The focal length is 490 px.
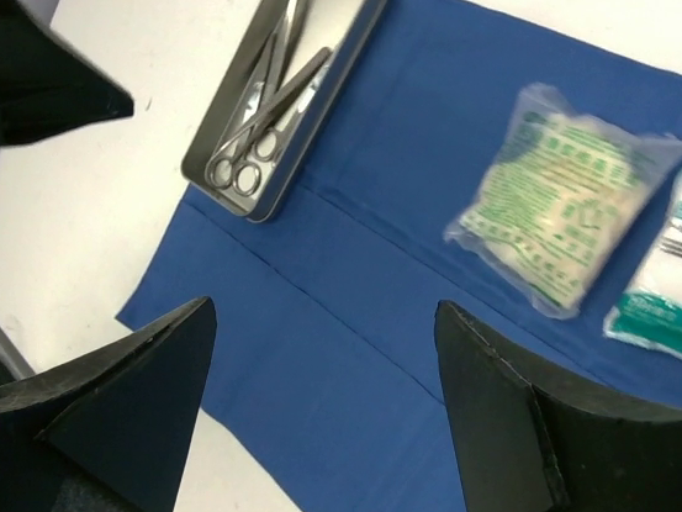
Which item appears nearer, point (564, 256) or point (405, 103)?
point (564, 256)

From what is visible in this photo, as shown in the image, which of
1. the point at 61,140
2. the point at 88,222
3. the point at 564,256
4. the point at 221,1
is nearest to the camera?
the point at 564,256

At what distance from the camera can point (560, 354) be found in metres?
0.28

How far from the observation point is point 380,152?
343 mm

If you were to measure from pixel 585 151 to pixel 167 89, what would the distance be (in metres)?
0.37

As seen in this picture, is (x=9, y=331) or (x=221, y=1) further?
(x=9, y=331)

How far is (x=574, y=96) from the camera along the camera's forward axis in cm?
28.7

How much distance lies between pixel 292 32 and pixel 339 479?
342 millimetres

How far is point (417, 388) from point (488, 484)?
225 millimetres

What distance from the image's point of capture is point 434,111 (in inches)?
12.86

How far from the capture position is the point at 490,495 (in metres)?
0.09

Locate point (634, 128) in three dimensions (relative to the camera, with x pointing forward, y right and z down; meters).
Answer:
(0.269, 0.165, -0.071)

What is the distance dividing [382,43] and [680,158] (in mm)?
205

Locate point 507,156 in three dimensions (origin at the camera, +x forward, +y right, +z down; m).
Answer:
(0.276, 0.095, -0.057)

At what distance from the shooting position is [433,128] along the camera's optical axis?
0.33 m

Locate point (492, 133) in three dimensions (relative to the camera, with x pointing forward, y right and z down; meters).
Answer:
(0.307, 0.096, -0.078)

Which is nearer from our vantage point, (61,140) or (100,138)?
(100,138)

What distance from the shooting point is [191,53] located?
44.4cm

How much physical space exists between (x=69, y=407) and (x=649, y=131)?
11.86 inches

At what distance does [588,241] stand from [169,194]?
0.34 meters

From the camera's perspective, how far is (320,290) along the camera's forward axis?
355 millimetres

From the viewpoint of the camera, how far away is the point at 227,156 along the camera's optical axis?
0.41 meters

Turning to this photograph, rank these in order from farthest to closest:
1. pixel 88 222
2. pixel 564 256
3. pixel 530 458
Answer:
pixel 88 222 > pixel 564 256 > pixel 530 458
